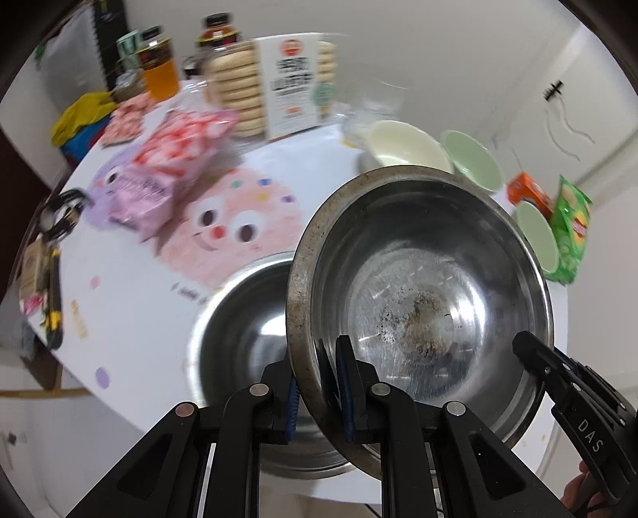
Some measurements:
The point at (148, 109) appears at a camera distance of 29.4 centimeters.
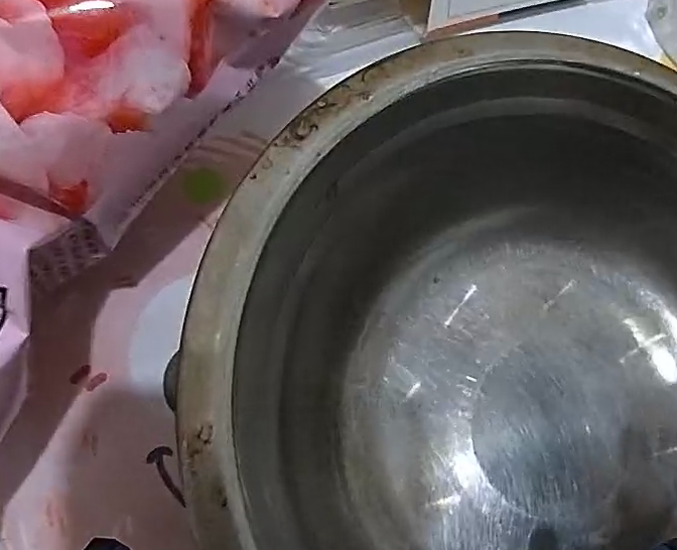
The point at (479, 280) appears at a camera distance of 17.5 centimeters.
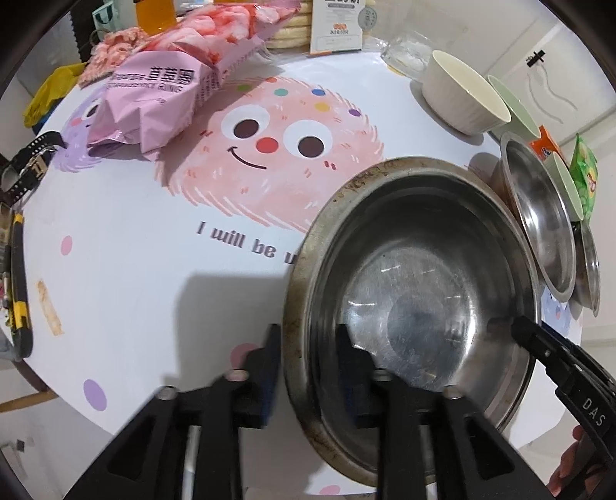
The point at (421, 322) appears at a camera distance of 13.9 centimeters.
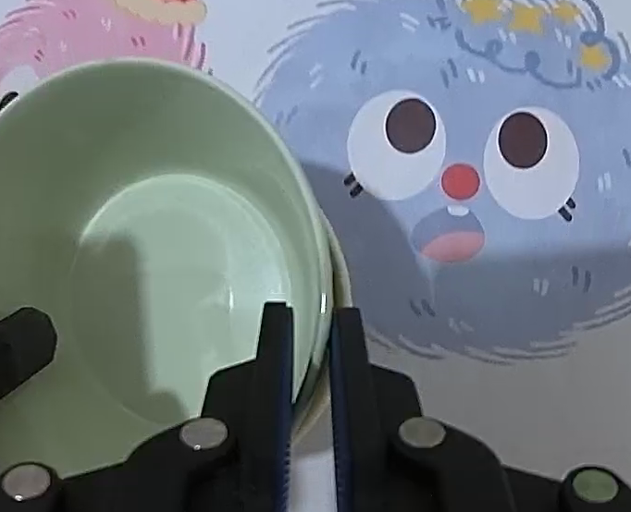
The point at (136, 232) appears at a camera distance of 18.0 centimeters.
